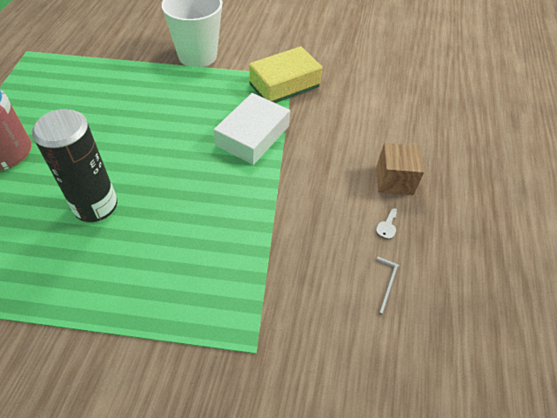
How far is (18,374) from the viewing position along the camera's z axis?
41.6cm

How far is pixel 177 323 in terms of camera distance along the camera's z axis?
0.45m

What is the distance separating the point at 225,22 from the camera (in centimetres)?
78.9

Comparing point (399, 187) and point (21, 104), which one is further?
point (21, 104)

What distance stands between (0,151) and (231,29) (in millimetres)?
432

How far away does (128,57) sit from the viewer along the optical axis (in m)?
0.72

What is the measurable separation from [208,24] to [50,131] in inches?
12.62

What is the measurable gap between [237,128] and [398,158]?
20.6 centimetres

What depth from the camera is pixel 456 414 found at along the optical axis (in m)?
0.42

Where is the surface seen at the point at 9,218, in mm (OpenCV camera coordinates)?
(-321, 11, 518)

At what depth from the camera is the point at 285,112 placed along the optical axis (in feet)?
1.98

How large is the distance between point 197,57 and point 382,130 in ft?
0.99

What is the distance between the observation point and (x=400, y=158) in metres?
0.55

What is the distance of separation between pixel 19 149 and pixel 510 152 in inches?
25.52

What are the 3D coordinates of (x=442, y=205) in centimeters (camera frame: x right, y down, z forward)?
(20.3, -0.4, 56.5)

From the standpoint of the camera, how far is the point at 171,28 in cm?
65.8

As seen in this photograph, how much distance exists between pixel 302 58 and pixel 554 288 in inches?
17.29

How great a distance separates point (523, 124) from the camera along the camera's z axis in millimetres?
661

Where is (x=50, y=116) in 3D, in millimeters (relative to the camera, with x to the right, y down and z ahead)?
(-226, -92, 433)
